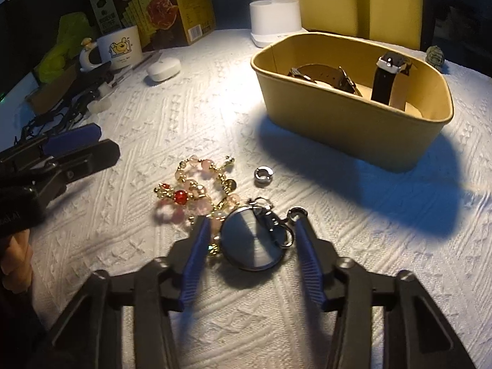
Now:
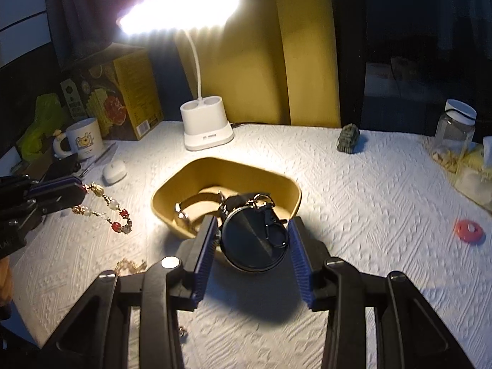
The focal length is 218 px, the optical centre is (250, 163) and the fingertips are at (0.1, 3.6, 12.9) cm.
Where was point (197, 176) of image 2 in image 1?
[297, 52]
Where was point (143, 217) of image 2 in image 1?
[216, 107]
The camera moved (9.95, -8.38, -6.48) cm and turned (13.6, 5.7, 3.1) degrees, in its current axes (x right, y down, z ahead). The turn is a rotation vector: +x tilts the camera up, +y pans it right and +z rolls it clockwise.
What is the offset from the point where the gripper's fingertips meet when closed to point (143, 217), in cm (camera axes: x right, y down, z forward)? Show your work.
Same point in image 1: (216, 107)
Lens distortion: too large to triangulate
Depth by eye ≈ 29.1 cm
Right of the camera ≈ -16.0 cm
Down from the camera ≈ 8.1 cm
From the fingertips = (right, down, depth) - fingertips = (-16.0, 8.1, 29.1) - (0.1, 3.6, 12.9) = (-16.1, 4.5, 16.2) cm
Between the fingers? no
